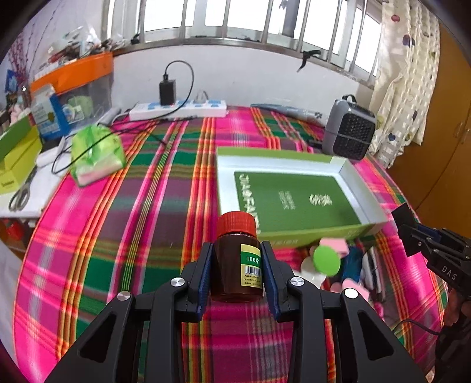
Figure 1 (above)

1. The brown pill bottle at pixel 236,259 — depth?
approximately 95 mm
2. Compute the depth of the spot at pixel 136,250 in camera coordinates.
approximately 169 mm
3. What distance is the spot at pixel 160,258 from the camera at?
approximately 168 mm
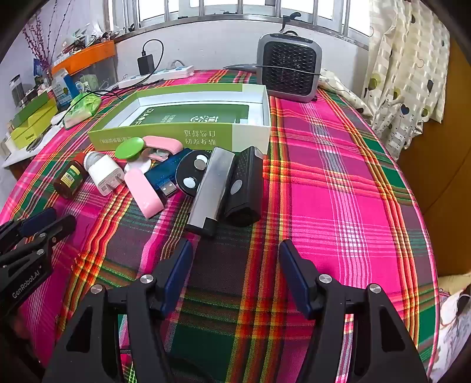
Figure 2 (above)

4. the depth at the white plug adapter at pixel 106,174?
approximately 146 mm
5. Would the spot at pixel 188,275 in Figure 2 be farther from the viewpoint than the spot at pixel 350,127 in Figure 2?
no
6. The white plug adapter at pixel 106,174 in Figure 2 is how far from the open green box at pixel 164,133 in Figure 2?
approximately 75 mm
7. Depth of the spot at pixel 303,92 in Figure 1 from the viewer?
approximately 587 mm
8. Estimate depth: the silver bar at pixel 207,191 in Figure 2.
approximately 136 mm
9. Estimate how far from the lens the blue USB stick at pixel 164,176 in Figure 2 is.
approximately 152 mm
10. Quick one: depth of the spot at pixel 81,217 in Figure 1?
approximately 181 mm
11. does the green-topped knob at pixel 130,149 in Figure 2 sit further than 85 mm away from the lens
yes
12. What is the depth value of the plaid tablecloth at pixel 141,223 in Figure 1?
approximately 193 mm
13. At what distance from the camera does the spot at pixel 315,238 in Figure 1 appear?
approximately 181 mm
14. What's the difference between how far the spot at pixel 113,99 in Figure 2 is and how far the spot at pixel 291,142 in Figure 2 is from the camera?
approximately 153 mm
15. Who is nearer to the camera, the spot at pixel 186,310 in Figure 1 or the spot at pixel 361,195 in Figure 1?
the spot at pixel 186,310 in Figure 1
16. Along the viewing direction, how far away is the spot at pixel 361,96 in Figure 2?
approximately 479 mm
